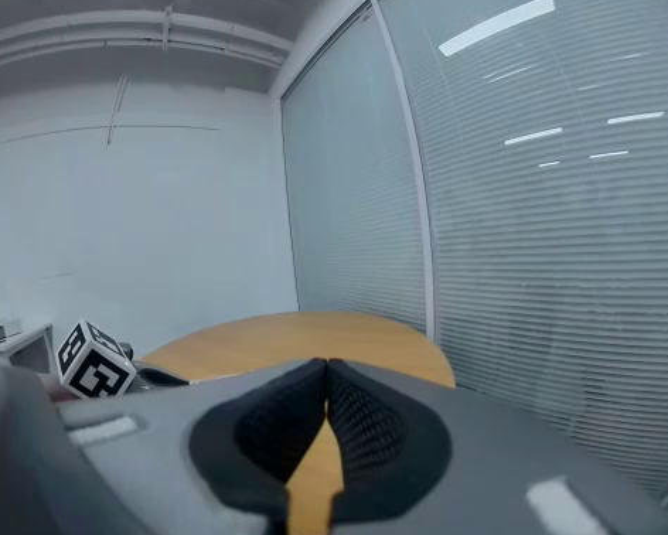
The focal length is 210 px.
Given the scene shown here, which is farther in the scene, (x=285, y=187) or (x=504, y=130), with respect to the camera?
(x=285, y=187)

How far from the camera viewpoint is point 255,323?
964 millimetres

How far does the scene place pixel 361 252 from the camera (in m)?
1.05

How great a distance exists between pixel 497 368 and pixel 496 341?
100mm

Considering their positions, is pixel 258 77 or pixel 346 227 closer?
pixel 346 227

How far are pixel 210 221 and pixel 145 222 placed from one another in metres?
0.48

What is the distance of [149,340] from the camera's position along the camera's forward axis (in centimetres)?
120.2

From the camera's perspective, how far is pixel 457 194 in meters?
0.65

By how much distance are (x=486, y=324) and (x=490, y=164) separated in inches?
20.36

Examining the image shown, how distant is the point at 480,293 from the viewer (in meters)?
0.63

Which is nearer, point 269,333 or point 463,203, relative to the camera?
point 463,203

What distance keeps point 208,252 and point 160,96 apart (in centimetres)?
142.8

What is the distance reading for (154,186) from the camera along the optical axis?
121.4 centimetres

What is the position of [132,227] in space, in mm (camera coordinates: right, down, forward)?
(-1404, -258, 1135)

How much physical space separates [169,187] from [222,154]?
0.50 meters

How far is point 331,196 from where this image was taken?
1.17m

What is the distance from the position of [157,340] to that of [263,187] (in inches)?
57.02

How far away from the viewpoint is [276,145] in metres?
1.61

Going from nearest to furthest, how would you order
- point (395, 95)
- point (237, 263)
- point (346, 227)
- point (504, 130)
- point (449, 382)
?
point (449, 382), point (504, 130), point (395, 95), point (346, 227), point (237, 263)

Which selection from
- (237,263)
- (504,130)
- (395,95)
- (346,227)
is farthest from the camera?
(237,263)

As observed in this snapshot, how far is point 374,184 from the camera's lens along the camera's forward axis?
92.6 cm

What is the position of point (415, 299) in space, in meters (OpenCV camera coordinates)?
(0.330, 0.132, 0.841)

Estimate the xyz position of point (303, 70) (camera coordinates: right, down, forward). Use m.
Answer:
(-0.217, -1.441, 1.196)
